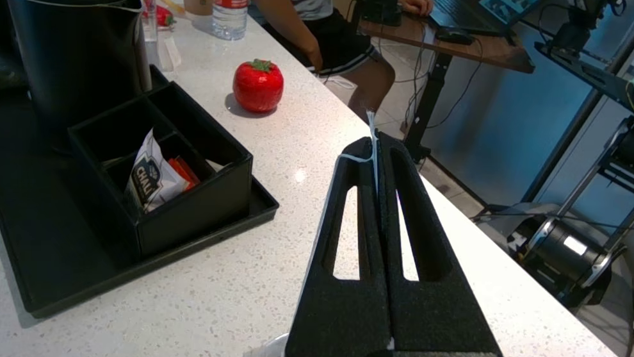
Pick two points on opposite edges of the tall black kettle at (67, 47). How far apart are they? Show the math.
Real span ~ 12.2 cm
Opposite edges: (22, 59), (141, 29)
Span in pixels = sqrt((141 - 22)**2 + (59 - 29)**2) = 123 px
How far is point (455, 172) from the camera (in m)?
1.94
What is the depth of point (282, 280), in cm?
41.1
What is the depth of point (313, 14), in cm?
128.3
